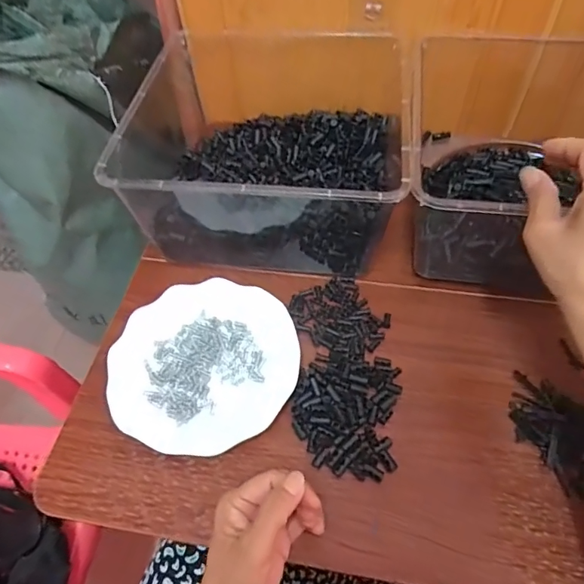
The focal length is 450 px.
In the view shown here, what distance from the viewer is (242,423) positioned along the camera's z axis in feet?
1.40

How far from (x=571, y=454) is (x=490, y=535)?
0.345ft

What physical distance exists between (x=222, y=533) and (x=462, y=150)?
0.56m

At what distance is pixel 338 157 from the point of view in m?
0.57

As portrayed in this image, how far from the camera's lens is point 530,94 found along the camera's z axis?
0.60 metres

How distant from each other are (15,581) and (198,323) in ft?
1.23

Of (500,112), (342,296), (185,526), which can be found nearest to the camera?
(185,526)

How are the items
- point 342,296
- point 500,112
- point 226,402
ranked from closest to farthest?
point 226,402
point 342,296
point 500,112

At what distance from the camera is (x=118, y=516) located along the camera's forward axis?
1.283 ft

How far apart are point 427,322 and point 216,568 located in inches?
12.09

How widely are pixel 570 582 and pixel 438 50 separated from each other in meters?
0.57

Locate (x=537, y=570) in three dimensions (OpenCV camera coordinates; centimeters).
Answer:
(19.5, 22.1, 36.1)

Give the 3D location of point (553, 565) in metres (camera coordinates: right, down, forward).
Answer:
(0.208, 0.217, 0.361)

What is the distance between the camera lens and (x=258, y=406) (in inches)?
17.08

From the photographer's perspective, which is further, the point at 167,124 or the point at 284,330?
the point at 167,124

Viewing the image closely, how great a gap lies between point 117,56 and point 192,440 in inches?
25.01

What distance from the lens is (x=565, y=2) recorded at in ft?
1.68

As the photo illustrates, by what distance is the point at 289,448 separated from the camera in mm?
419

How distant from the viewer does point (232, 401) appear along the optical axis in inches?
17.46

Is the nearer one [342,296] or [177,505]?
[177,505]

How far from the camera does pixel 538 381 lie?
1.448ft

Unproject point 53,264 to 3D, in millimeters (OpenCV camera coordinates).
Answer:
(-409, -47, 777)
